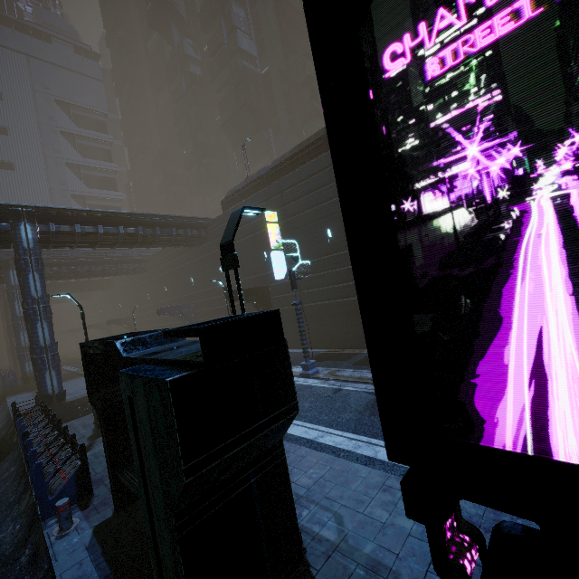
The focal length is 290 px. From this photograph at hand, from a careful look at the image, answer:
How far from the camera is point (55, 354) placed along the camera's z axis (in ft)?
58.1

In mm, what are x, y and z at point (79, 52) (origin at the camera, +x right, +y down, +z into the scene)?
(-42913, -48265, 59062)

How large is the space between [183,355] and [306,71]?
4666 cm

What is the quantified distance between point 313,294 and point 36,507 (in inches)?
598

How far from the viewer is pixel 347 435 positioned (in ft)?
25.6

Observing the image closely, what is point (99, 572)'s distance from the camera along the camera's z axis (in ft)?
16.0

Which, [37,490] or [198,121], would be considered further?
[198,121]

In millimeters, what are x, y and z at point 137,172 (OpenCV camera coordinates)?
(-33996, -26128, 64562)

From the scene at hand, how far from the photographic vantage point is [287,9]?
41.6 meters

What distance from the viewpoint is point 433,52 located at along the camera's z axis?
150 cm

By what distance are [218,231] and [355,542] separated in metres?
24.2

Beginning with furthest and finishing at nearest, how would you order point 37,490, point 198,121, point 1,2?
point 1,2
point 198,121
point 37,490

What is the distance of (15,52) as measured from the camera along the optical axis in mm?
50656

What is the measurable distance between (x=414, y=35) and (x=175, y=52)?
63.2 metres

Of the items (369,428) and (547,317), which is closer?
(547,317)

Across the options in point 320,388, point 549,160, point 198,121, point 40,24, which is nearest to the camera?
point 549,160

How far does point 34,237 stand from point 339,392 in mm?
20216

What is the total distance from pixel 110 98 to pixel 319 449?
83.3 m

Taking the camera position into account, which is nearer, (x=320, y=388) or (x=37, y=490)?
(x=37, y=490)

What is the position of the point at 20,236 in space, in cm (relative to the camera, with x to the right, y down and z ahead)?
(-1617, -318, 1739)

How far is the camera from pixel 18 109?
4984cm

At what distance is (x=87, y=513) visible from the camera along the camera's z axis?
6508mm

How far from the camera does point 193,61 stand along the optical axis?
47844 millimetres
